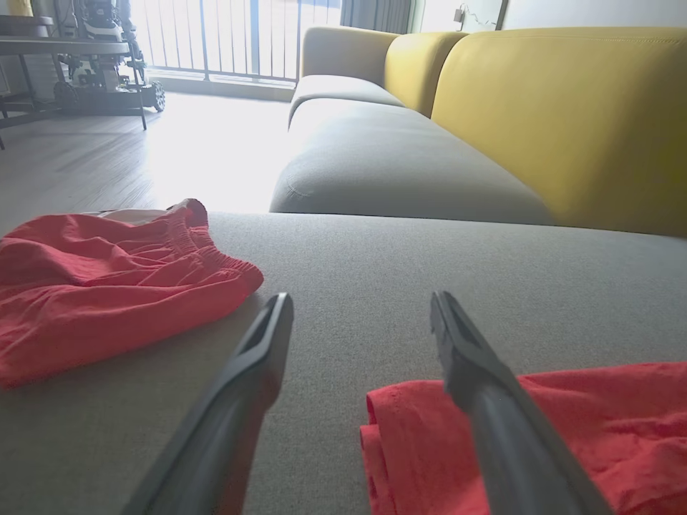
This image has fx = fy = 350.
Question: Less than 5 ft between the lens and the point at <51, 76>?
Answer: no

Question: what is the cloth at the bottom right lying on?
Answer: the grey sofa seat

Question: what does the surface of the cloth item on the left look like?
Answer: It's wrinkled, with a gathered, ruffled edge.

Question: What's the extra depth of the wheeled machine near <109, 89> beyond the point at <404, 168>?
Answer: 4.9 ft

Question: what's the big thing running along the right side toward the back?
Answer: It's a sofa with grey seats and a yellow back.

